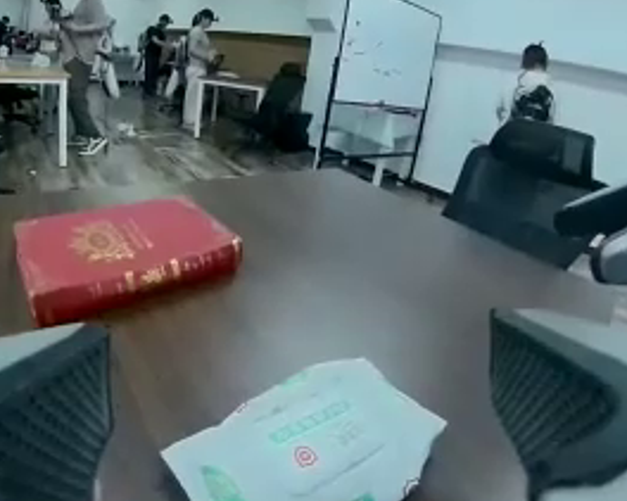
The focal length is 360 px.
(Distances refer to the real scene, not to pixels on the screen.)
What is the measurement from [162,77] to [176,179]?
9.920ft

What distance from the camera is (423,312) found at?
53.3 centimetres

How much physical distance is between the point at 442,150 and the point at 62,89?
11.422 feet

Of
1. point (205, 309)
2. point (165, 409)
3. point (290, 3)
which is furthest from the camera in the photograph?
point (290, 3)

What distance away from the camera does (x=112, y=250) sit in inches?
17.22

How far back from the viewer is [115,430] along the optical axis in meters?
0.29

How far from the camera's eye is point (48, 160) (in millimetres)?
2633

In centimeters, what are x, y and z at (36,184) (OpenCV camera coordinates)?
(-203.7, -38.3, 221.9)

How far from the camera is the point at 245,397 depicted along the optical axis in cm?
35.8

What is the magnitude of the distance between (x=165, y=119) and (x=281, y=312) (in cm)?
513.2

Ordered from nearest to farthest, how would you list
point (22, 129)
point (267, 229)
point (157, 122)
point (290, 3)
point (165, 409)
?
point (165, 409) < point (267, 229) < point (22, 129) < point (290, 3) < point (157, 122)

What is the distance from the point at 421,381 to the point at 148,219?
434 millimetres

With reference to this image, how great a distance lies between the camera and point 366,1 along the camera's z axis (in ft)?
7.18

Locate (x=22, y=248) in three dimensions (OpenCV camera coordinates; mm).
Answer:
(-362, 17, 382)

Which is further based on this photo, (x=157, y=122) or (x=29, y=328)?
(x=157, y=122)

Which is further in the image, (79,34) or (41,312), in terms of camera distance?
(79,34)

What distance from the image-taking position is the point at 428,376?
1.384 feet

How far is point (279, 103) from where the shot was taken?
371.4 centimetres

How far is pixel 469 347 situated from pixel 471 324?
5.9 cm

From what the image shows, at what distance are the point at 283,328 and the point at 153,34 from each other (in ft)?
18.21

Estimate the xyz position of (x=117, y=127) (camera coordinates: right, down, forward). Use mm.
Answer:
(-2468, -1443, 3931)

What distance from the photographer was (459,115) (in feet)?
10.29

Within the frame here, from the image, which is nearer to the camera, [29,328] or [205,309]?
[29,328]
